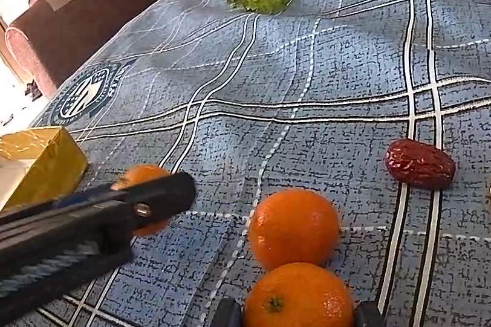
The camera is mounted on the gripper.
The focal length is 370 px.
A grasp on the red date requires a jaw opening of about 0.7 inches.
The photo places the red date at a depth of 5.8 inches.
